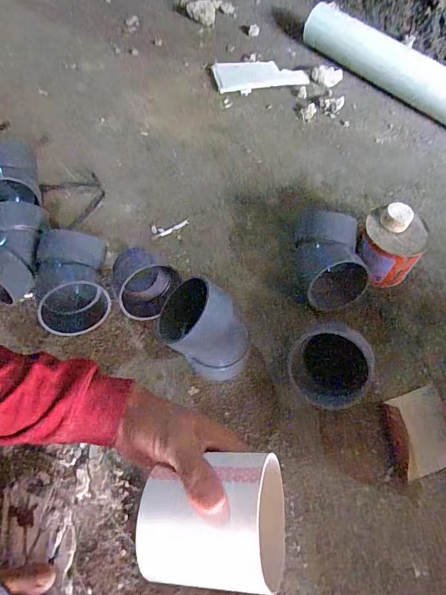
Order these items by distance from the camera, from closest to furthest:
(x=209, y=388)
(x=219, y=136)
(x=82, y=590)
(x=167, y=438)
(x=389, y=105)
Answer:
(x=167, y=438) → (x=82, y=590) → (x=209, y=388) → (x=219, y=136) → (x=389, y=105)

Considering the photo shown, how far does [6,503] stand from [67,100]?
31.13 inches

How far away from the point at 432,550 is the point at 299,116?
2.779 ft

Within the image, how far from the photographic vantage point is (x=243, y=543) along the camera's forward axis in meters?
0.249

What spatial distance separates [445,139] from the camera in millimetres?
889

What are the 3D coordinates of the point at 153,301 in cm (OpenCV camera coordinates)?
(-10.5, 0.6, 59.2)

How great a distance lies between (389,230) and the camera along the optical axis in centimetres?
60.4

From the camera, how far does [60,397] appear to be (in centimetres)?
31.3

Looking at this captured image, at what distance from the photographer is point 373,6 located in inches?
42.68

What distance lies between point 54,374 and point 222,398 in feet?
0.925

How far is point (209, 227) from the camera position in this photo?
705 mm

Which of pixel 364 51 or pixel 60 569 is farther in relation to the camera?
pixel 364 51

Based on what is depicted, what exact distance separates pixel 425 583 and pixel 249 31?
1235 mm

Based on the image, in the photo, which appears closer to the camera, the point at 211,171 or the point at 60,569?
the point at 60,569

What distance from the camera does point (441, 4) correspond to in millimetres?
996

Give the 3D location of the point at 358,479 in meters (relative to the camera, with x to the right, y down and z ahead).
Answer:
(0.176, 0.236, 0.505)

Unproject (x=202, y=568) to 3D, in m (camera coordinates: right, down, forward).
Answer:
(-0.014, 0.183, 0.262)

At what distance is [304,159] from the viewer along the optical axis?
79.0 cm

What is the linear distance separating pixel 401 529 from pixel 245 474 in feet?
1.095

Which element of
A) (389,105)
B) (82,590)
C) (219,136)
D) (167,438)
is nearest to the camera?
(167,438)

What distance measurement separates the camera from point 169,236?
0.692m

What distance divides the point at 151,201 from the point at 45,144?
0.786 ft

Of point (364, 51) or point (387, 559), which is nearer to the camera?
point (387, 559)
